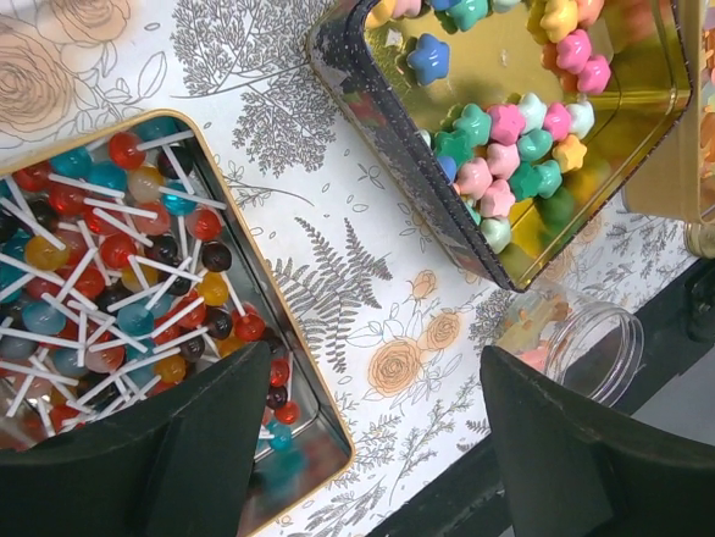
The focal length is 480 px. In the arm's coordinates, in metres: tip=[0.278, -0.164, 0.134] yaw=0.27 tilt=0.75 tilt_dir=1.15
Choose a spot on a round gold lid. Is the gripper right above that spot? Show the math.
Round gold lid: pixel (707, 241)
Going straight down, the gripper lands at: (265, 273)
Gap right in the image ~ 0.411 m
Gap up in the image ~ -0.023 m, ignoring height (the point only appears above the landing spot because of the viewpoint)
Image right, in the arm's axes = (cos(yaw), sin(yaw)) = (cos(0.27), sin(0.27)) = (0.964, 0.267)
Image up, in the arm's axes = (-sin(yaw), cos(yaw)) = (-0.267, 0.964)
Move = gap right * image right + gap up * image up = 0.411 * (0.964, 0.267) + (-0.023) * (-0.267, 0.964) = (0.402, 0.088) m
Goal = tip + move = (0.278, -0.164) + (0.402, 0.088) = (0.680, -0.076) m
Distance to move = sqrt(0.402**2 + 0.088**2) = 0.412 m
Lined up (within 0.02 m)? 0.412 >= 0.02, so no
